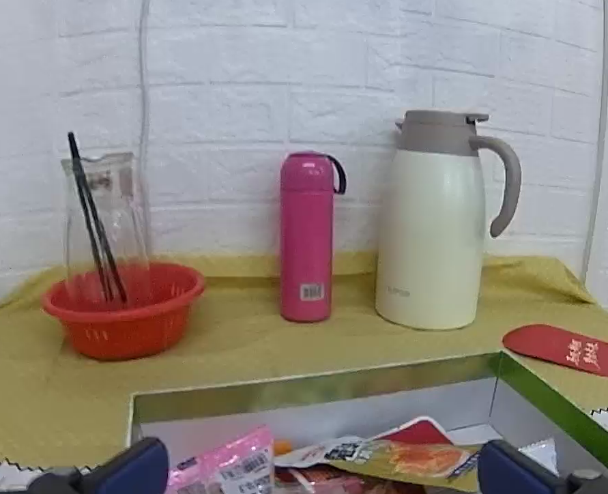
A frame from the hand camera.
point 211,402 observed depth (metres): 0.315
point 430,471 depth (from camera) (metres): 0.245
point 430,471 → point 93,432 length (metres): 0.273
